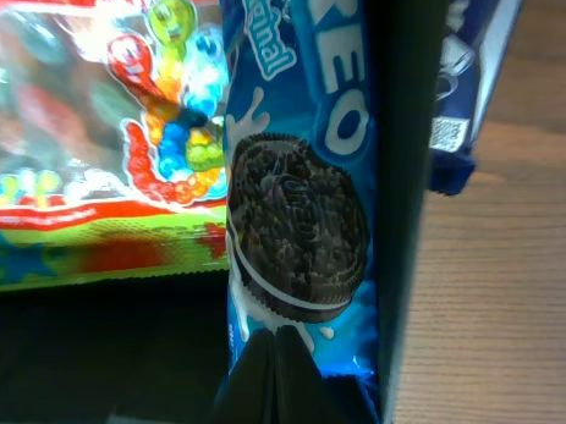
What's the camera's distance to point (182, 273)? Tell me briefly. Looking through the camera, point (182, 273) is about 167 millimetres away.
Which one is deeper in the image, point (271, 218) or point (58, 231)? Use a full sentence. Between point (271, 218) and point (58, 231), the one that lies farther from the camera is point (58, 231).
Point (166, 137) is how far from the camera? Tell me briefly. Judging by eye, point (166, 137) is 142 millimetres from the camera.
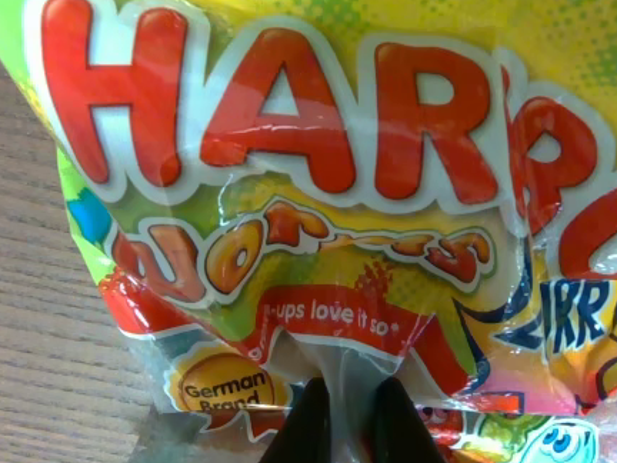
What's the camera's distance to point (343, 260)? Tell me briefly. Looking through the camera, point (343, 260) is about 73 millimetres away.
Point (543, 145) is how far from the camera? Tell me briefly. Judging by eye, point (543, 145) is 64 millimetres from the camera.
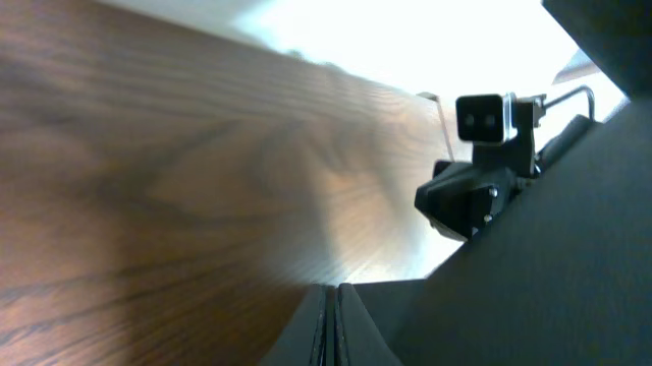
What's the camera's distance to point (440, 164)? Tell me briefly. Looking through the camera, point (440, 164) is about 310 millimetres away.
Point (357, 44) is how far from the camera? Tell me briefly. Judging by eye, point (357, 44) is 424 millimetres from the camera.
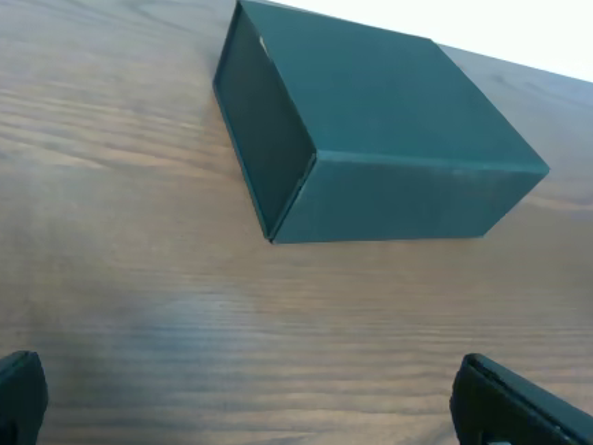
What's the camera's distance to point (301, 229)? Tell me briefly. Looking through the camera, point (301, 229) is about 299 millimetres away.
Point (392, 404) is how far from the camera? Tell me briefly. Judging by eye, point (392, 404) is 260 millimetres from the camera.
